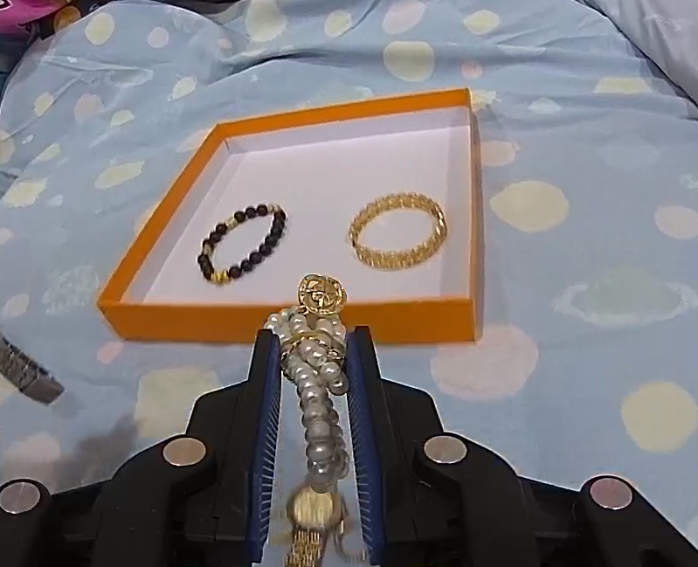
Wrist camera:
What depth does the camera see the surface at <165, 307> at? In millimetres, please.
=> Maybe 272 mm.
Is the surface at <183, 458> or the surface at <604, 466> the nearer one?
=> It looks like the surface at <183, 458> is nearer.
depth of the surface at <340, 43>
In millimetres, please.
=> 479 mm, roughly.
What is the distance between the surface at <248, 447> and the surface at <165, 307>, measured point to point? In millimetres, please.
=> I'd say 209 mm.
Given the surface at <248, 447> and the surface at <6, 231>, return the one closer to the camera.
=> Pretty sure it's the surface at <248, 447>.
